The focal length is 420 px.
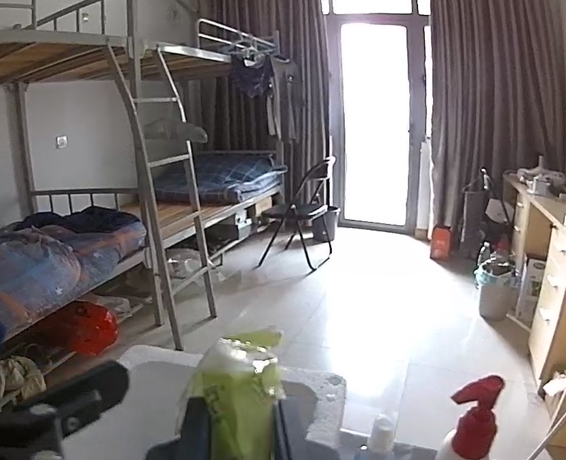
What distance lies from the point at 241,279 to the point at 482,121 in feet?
7.800

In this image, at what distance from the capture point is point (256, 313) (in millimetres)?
2301

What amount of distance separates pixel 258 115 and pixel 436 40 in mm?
1767

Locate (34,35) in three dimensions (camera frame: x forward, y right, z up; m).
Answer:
(1.240, -0.884, 0.780)

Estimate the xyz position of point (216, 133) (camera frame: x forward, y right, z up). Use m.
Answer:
(4.028, -0.633, 0.963)

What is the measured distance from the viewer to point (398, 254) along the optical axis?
3.275m

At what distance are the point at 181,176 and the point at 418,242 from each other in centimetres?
207.4

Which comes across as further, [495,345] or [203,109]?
[203,109]

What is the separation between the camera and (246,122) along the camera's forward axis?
3881 mm

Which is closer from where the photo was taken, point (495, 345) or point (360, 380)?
point (360, 380)

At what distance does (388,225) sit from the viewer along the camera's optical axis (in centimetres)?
384.6

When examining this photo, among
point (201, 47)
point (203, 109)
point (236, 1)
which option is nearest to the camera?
point (201, 47)

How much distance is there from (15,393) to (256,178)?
94.84 inches

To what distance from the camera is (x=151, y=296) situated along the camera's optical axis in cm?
229.1

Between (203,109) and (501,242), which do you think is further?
(203,109)

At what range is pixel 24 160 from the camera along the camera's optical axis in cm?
221.5

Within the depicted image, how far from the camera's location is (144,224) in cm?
197.3

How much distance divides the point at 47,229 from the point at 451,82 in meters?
3.161

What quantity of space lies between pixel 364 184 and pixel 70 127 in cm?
256.6

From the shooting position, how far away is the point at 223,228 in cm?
315.8

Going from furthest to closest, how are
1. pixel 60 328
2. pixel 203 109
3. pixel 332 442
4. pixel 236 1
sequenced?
pixel 203 109 → pixel 236 1 → pixel 60 328 → pixel 332 442

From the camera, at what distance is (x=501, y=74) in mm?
2999

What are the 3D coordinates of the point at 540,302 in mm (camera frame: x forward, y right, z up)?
(1741, 1273, -295)
